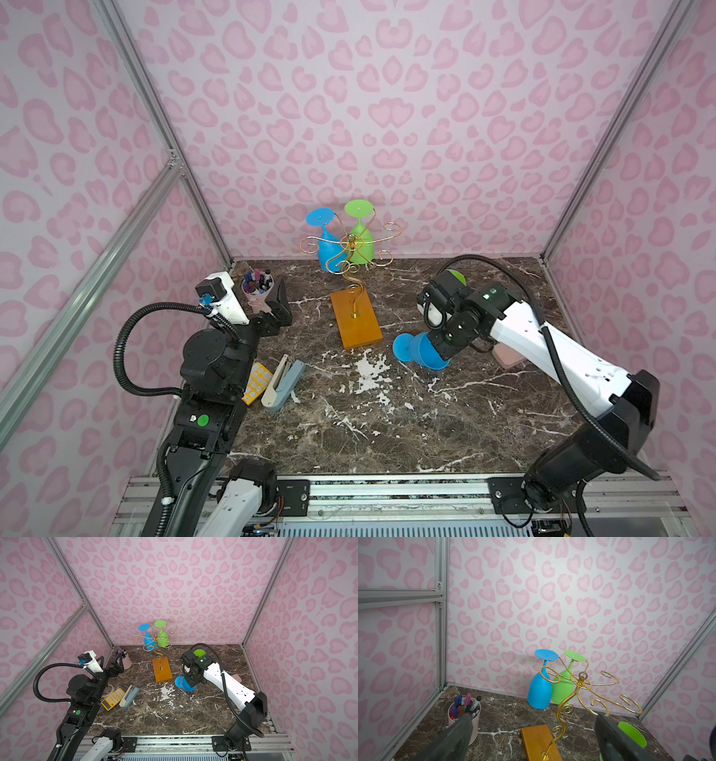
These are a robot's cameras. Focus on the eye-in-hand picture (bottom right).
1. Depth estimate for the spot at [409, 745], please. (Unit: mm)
375 millimetres.
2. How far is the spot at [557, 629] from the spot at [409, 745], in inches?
25.3 inches.
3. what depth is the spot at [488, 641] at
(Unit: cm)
58.7 centimetres.
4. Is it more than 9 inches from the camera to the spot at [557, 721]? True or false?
True.
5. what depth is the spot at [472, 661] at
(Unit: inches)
24.3 inches.
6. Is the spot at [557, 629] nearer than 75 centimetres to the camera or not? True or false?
True.
